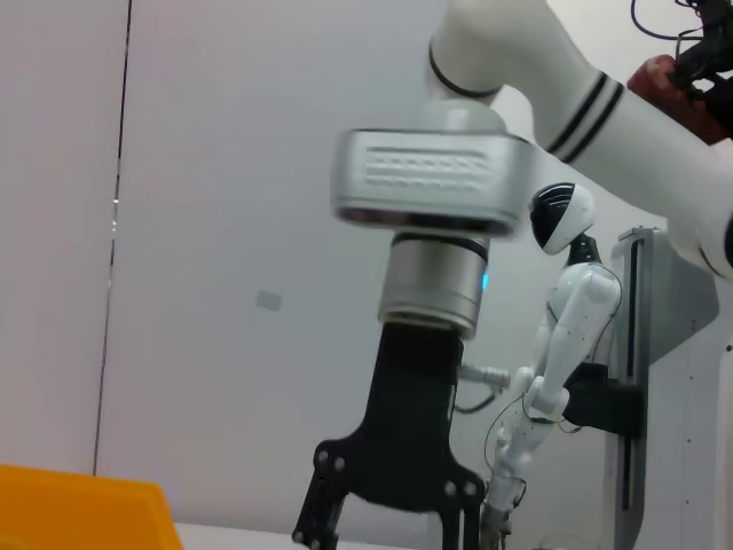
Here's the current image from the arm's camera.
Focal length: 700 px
How much more remote from the camera is point 677,299 than point 258,104, in mm?
Approximately 1035 mm.
Compute the depth of point 290,502 in camera coordinates. (in mm)
Approximately 819 mm.
i need the depth for point 592,413
(in mm)
Approximately 1932 mm.
